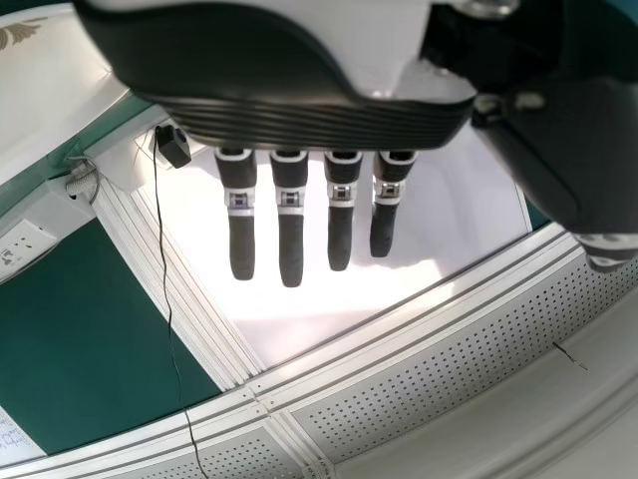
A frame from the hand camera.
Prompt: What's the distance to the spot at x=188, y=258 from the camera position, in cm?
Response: 68.5 cm

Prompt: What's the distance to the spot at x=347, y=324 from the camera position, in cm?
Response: 78.3 cm

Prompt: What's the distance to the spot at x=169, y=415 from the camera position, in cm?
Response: 78.1 cm

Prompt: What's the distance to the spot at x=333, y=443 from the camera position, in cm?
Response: 86.9 cm

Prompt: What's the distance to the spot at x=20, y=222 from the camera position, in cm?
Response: 53.7 cm

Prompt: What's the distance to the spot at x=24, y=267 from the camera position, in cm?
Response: 62.1 cm

